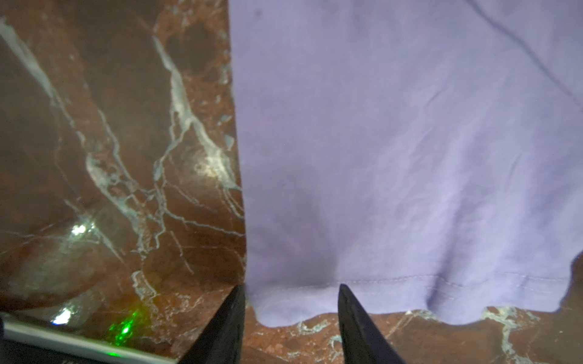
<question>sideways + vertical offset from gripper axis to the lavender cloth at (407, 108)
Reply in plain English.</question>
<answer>1.8 in to the right and 3.0 in up.</answer>
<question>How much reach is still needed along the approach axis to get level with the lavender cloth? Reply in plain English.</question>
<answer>0.8 in along the approach axis.</answer>
